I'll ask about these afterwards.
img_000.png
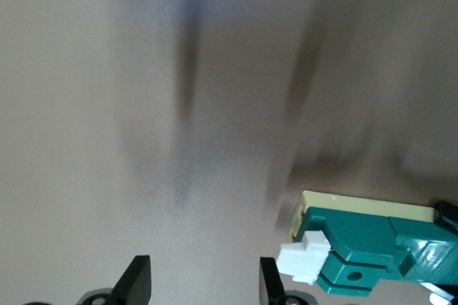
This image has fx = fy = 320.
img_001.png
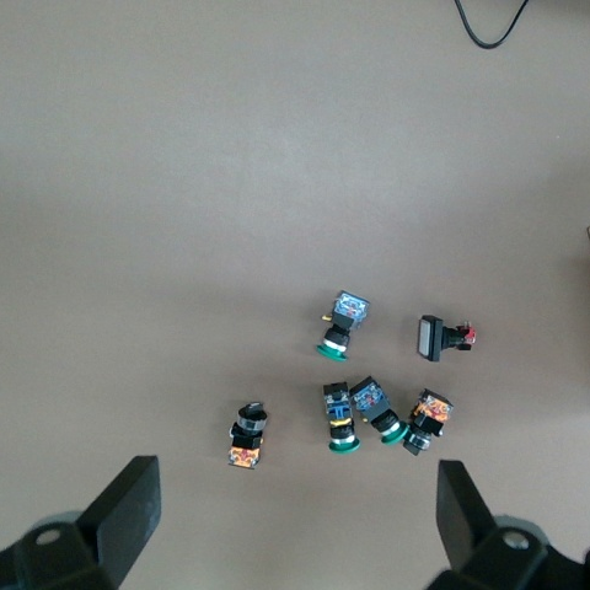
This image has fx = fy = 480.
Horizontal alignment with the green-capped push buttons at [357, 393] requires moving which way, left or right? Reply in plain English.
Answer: Right, as far as I can tell.
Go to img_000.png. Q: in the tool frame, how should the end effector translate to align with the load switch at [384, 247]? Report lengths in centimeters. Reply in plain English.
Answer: The move is 9.9 centimeters to the right and 0.6 centimeters up.
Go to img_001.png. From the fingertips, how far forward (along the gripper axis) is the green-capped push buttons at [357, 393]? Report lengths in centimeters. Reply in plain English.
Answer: 39.1 centimeters along the approach axis.
